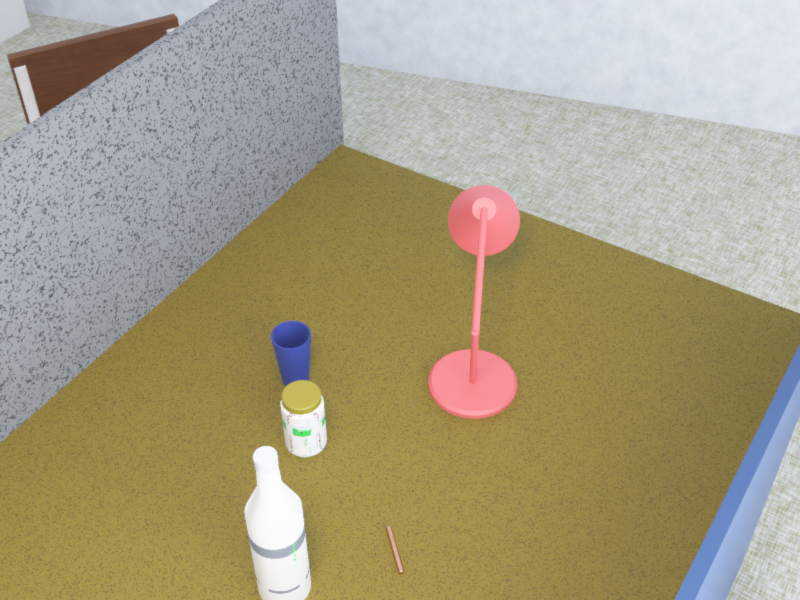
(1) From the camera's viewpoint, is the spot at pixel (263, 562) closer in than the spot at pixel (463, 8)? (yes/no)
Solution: yes
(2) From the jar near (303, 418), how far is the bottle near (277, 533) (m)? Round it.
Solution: Somewhere around 0.3 m.
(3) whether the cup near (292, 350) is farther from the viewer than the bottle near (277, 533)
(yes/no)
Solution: yes
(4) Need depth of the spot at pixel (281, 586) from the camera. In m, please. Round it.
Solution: The camera is 1.5 m from the spot at pixel (281, 586).
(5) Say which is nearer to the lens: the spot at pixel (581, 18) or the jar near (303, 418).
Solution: Going with the jar near (303, 418).
